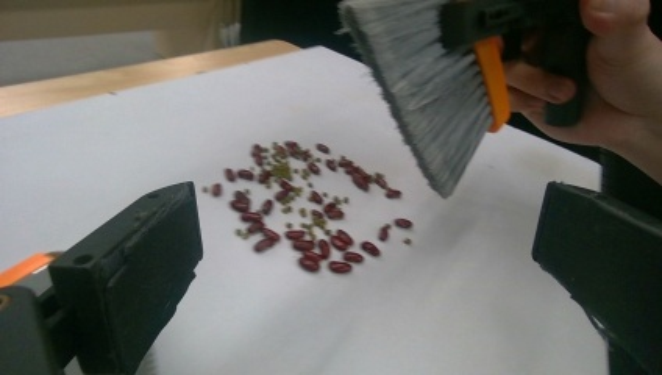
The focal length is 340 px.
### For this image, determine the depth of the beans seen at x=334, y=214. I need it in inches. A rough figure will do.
11

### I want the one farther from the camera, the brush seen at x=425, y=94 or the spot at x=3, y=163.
spot at x=3, y=163

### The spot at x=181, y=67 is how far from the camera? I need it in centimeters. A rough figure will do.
50

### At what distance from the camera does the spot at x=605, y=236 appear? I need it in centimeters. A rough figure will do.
7

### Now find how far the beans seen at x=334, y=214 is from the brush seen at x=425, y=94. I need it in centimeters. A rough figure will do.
13

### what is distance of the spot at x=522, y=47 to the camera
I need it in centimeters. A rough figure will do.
24

